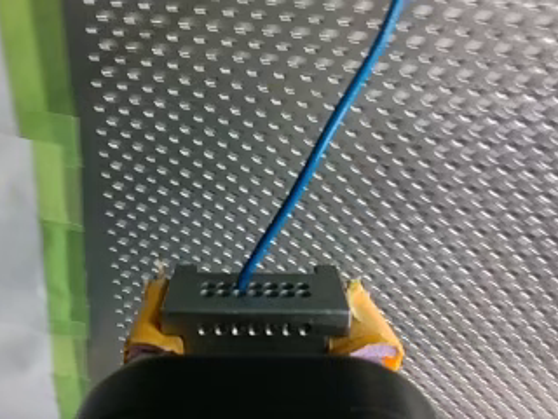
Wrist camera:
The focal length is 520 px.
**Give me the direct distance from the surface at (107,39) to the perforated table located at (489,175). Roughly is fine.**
About 310 mm.

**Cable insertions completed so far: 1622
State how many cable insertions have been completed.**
1622 cable insertions

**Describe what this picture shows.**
A dark grey block with rows of holes, with a thin blue cable at it, is seen in front of a shiny metallic surface covered in a regular dotted pattern, with green tape along the left side.

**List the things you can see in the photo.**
A blue cable, a dark grey block with holes, yellow-orange material on either side of it, a dotted metallic surface, green tape and a black rounded object.

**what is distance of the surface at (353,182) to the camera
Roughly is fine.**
About 435 mm.

